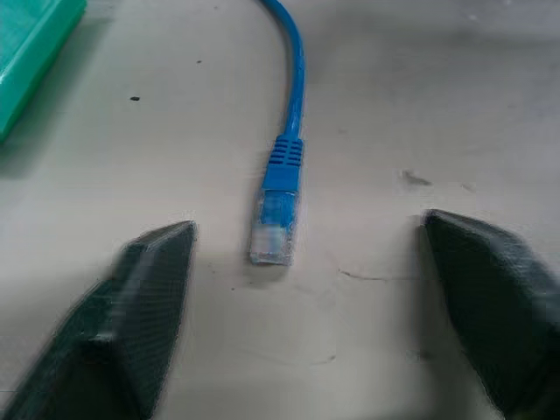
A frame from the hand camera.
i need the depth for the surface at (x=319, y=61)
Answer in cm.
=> 13.4 cm
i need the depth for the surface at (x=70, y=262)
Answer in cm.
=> 10.0 cm
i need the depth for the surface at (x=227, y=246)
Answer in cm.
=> 10.3 cm
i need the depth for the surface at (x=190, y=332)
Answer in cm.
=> 9.1 cm
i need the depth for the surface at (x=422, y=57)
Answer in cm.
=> 13.6 cm
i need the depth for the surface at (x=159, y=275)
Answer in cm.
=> 7.4 cm
